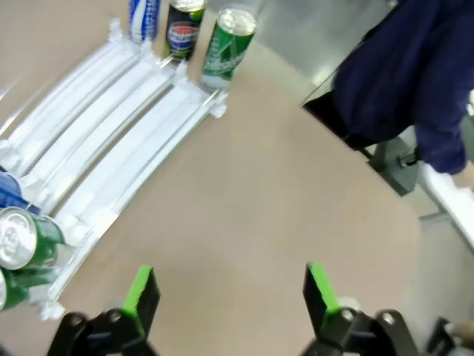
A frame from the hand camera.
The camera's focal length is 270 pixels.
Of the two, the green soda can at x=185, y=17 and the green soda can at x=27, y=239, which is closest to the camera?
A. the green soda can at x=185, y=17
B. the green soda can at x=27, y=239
B
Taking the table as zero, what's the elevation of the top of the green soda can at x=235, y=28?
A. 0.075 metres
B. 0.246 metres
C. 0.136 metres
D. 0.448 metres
C
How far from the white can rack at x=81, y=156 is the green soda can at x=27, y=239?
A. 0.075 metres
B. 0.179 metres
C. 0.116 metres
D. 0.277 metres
B
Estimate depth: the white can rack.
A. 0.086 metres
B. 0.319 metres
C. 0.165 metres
B
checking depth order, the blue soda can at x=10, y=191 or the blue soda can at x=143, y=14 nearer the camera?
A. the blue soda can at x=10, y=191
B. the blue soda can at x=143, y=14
A
